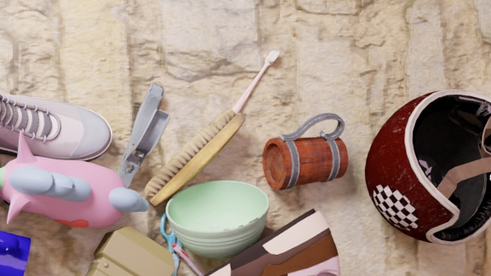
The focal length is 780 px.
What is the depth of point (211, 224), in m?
1.105
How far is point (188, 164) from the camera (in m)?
1.149
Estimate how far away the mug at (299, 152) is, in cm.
120.1
